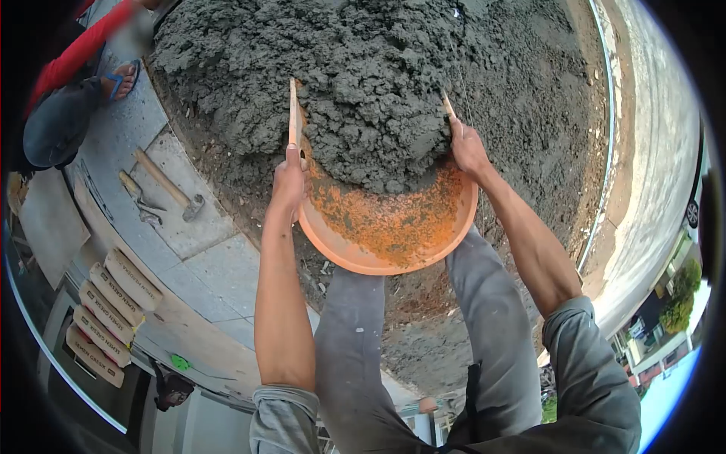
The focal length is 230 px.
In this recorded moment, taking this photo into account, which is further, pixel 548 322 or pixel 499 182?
pixel 499 182

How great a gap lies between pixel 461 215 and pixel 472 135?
165 mm

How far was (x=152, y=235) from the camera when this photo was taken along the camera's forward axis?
0.618 meters

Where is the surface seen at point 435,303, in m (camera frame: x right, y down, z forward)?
(0.350, 0.365, 1.043)

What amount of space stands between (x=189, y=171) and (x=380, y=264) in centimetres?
57.4

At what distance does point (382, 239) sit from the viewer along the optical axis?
1.694 feet

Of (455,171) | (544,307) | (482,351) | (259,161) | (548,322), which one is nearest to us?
(548,322)

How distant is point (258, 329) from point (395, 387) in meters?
2.050

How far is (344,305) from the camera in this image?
1.481 feet

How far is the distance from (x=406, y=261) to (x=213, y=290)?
2.735 ft

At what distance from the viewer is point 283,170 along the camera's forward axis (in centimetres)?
34.7

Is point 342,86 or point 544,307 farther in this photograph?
point 342,86

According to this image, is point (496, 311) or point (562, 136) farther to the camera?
point (562, 136)

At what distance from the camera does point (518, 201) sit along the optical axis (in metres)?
0.296

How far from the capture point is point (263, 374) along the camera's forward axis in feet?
0.774

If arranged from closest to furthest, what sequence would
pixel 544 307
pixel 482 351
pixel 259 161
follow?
pixel 544 307
pixel 482 351
pixel 259 161

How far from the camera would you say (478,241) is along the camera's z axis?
1.534ft

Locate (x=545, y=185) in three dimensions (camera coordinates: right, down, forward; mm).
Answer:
(693, -162, 672)

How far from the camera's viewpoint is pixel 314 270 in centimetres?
82.6

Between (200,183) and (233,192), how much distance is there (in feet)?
0.354

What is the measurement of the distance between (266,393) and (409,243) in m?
0.391

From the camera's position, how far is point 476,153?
34.7cm

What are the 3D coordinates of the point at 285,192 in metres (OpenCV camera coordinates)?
(-0.116, -0.054, 0.335)
